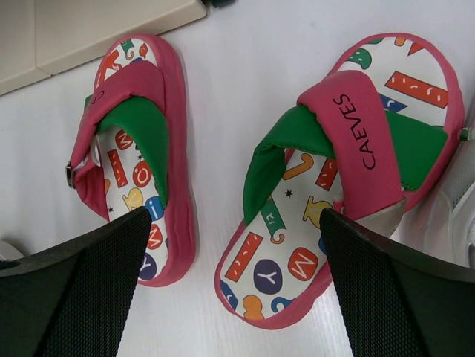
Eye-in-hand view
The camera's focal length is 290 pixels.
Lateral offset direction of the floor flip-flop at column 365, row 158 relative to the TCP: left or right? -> right
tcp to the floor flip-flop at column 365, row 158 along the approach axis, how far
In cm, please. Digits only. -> 3.0
